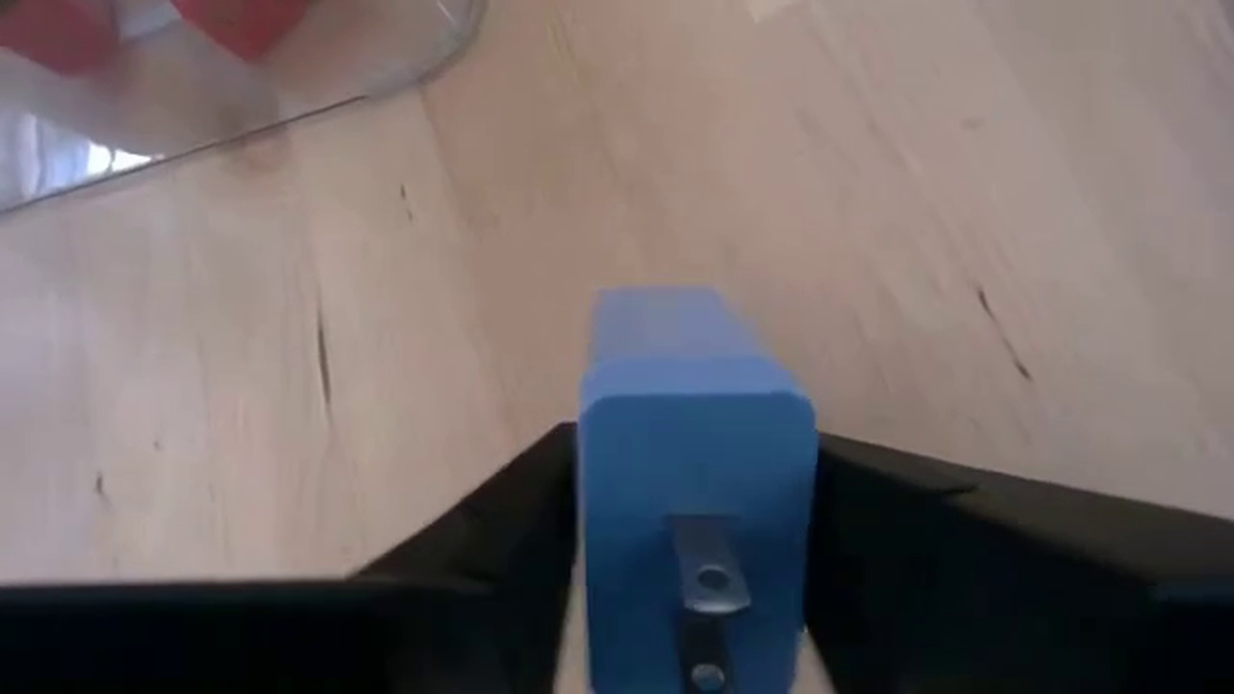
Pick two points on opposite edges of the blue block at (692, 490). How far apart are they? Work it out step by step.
Actual span: about 2.9 cm
Edge pixels: (581, 490), (810, 490)
Span in pixels = 810 - 581 = 229 px
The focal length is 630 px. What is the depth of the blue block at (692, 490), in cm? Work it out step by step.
Distance = focal length * actual span / span in pixels = 630 * 2.9 / 229 = 8.0 cm
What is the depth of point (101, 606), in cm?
3.4
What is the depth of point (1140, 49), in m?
0.137
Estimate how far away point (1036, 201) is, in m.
0.138
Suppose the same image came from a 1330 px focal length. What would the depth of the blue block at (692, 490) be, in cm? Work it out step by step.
Distance = focal length * actual span / span in pixels = 1330 * 2.9 / 229 = 16.8 cm
